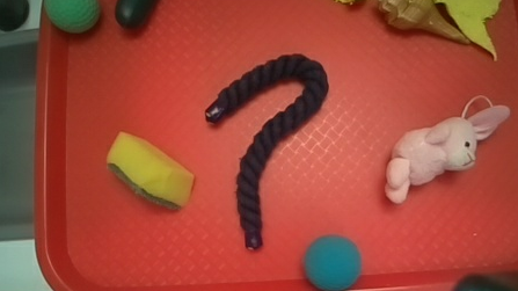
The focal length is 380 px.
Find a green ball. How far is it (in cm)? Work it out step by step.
Location: (70, 5)
Opposite edges: (44, 5), (100, 5)
Span in the image = 100 − 44 = 56 px
Actual span ≈ 4.1 cm
Depth = focal length × actual span / span in the image = 380 × 4.1 / 56 = 27.8 cm
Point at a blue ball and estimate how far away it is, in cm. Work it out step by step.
Location: (332, 262)
Opposite edges: (304, 263), (360, 263)
Span in the image = 360 − 304 = 56 px
Actual span ≈ 4.0 cm
Depth = focal length × actual span / span in the image = 380 × 4.0 / 56 = 27.1 cm
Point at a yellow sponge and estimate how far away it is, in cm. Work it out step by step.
Location: (150, 172)
Opposite edges: (111, 145), (187, 200)
Span in the image = √((187 − 111)² + (200 − 145)²) = 94 px
Actual span ≈ 6.6 cm
Depth = focal length × actual span / span in the image = 380 × 6.6 / 94 = 26.7 cm
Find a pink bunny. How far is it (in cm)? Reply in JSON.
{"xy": [439, 151], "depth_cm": 26.0}
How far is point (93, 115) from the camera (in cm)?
29.6
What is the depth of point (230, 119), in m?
0.297
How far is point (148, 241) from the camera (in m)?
0.289
